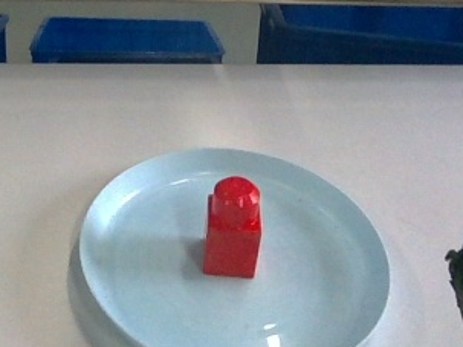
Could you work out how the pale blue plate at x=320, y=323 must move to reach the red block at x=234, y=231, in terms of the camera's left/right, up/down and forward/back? 4.6 cm left, 4.8 cm up and 1.2 cm forward
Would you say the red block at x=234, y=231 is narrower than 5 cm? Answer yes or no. yes
